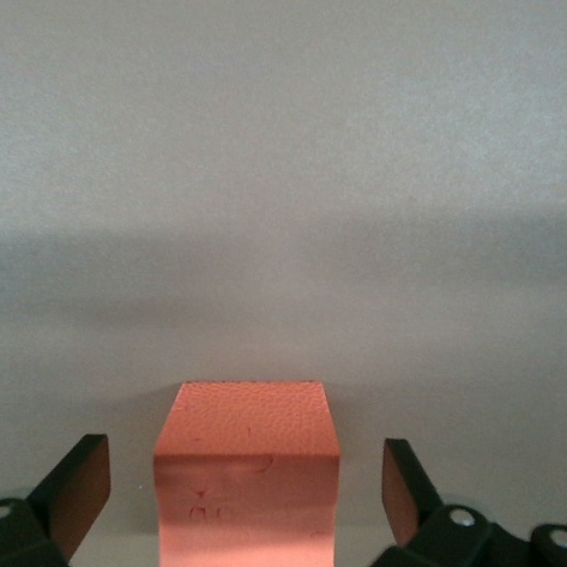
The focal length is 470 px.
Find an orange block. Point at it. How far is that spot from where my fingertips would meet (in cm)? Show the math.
Where the fingertips would meet: pixel (246, 464), depth ~ 16.4 cm
Orange block: pixel (246, 451), depth ~ 14.4 cm
Ahead = object depth - fingertip depth = 14.4 - 16.4 = -2.0 cm
Right of the fingertips ~ 0.1 cm
Down from the fingertips ~ -1.2 cm
Distance = sqrt(ahead**2 + right**2 + down**2) = sqrt((-2.0)**2 + 0.1**2 + (-1.2)**2) = 2.3 cm
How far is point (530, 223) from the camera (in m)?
0.187
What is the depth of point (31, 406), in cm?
19.8
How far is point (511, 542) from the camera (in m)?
0.104
